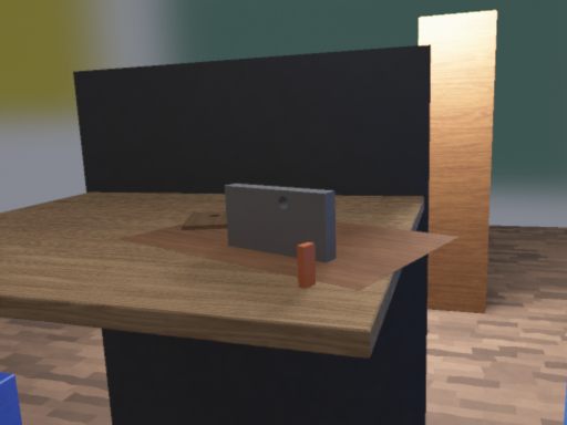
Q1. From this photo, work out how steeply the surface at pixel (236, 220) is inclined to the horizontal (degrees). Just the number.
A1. 90

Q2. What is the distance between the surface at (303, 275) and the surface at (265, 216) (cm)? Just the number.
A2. 18.4

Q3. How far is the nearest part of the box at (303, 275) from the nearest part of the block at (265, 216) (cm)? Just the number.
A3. 8.8

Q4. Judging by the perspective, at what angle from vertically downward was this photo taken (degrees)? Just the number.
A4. 79

